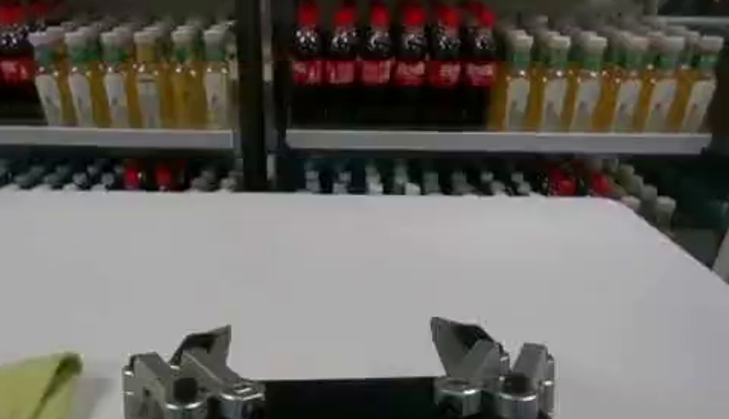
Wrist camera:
1. Taking 600 mm as the threshold, is the spot at 34,162 beyond it from the camera? (Y/N)
Y
2. i need the depth for the spot at 282,313
I need it in millimeters. A rough figure will do.
391 mm
3. Camera-wise, the spot at 604,294 or the spot at 361,72, which is closer?
the spot at 604,294
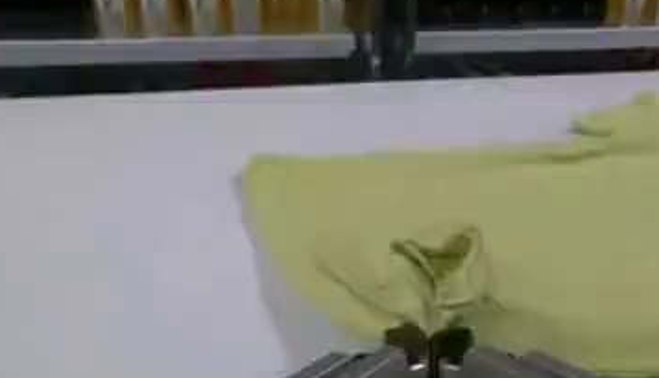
4. Taking 700 mm as the threshold, is the spot at 231,207 beyond it from the camera? (Y/N)
N
5. i need the depth for the spot at 45,30
I need it in millimeters. A rough figure will do.
1050 mm
6. Camera-wise, the spot at 4,135 or the spot at 495,194, which is closer?
the spot at 495,194
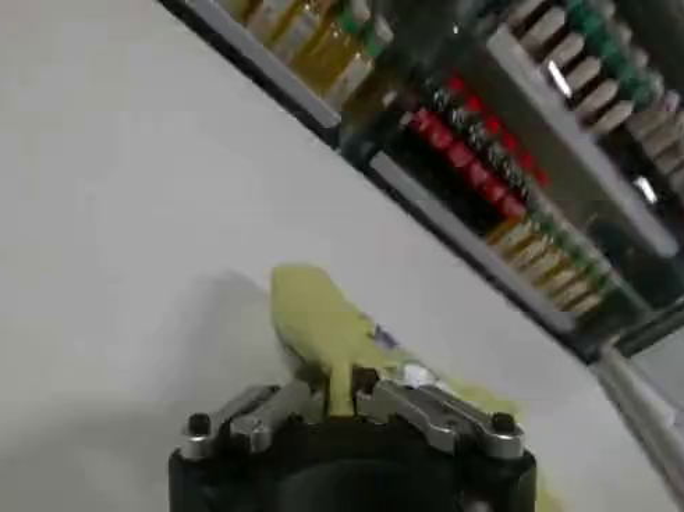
7. Taking 3000 mm as the threshold, is the spot at 428,182 beyond it from the camera? (Y/N)
N
8. i need the depth for the spot at 184,369
I need it in millimeters. A rough figure will do.
195 mm
9. Camera-wise, the spot at 635,208 or the spot at 474,22, which is closer?
the spot at 474,22
